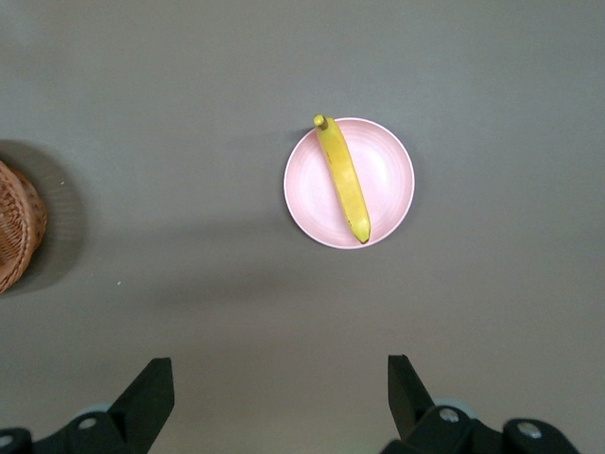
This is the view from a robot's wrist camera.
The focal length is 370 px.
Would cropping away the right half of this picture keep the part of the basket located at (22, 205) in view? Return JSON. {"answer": "yes"}
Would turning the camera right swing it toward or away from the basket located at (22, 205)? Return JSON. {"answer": "away from"}
